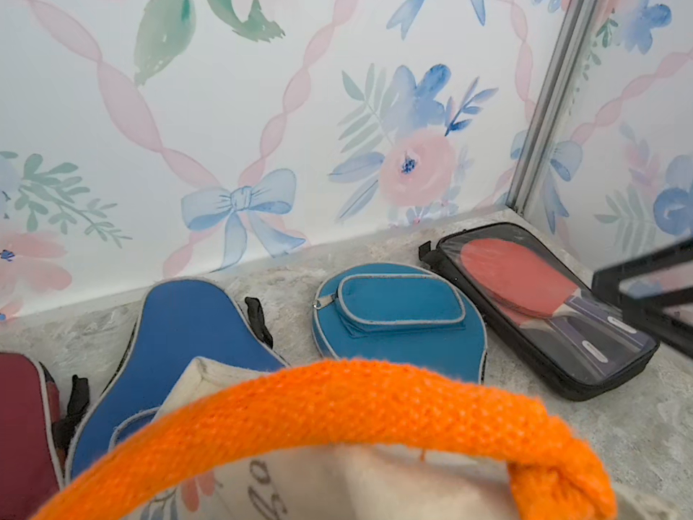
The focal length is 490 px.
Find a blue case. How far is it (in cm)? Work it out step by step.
Position in the image: (390, 313)
Endpoints: (314, 302), (484, 331)
Span in the image = sqrt((484 - 314)^2 + (331 - 302)^2) = 172 px
Actual span ≈ 19.1 cm
Depth = focal length * actual span / span in the image = 490 * 19.1 / 172 = 54.4 cm
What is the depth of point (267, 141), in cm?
56.8
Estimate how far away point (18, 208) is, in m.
0.462
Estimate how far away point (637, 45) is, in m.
0.674
